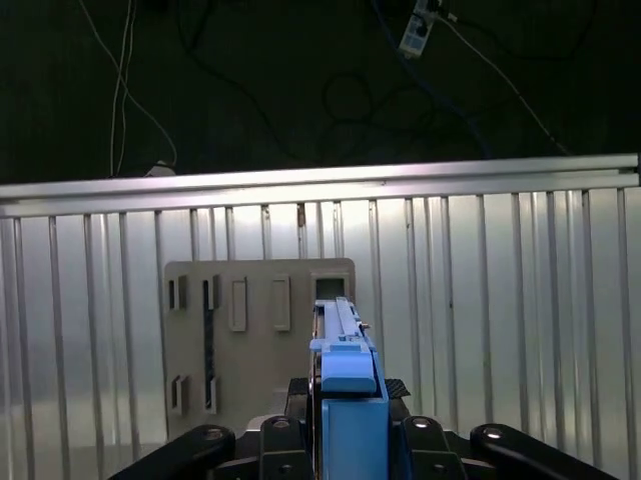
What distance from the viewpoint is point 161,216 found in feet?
1.455

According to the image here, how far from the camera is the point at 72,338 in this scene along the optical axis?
1.451 feet

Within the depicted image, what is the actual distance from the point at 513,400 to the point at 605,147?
1.160 metres

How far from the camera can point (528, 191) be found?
1.448 feet

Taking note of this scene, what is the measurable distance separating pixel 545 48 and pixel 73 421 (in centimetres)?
152.1

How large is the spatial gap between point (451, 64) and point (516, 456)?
1.355m

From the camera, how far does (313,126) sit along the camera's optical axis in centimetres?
124.8

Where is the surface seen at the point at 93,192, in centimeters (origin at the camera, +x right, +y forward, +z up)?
(-25.0, 44.0, 5.8)

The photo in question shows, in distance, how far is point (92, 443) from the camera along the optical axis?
0.442 metres

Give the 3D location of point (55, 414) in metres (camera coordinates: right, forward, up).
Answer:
(-0.295, 0.441, -0.191)

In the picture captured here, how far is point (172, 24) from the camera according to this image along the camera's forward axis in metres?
1.255

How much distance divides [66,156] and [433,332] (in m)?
1.301

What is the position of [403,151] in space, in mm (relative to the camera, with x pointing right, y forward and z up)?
(266, 1244, 291)

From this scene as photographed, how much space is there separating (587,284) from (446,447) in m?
0.434

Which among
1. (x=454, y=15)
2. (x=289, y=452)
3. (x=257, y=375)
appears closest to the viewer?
(x=289, y=452)

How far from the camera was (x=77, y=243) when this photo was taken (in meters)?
0.441

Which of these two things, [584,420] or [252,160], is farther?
[252,160]

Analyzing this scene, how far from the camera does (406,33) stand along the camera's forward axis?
124.6 centimetres

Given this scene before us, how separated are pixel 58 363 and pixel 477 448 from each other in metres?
0.479

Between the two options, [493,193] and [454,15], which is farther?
[454,15]

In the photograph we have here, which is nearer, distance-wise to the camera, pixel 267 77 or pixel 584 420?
pixel 584 420

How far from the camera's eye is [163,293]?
0.413 m

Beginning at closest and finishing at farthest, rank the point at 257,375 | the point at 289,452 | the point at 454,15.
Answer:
the point at 289,452 < the point at 257,375 < the point at 454,15
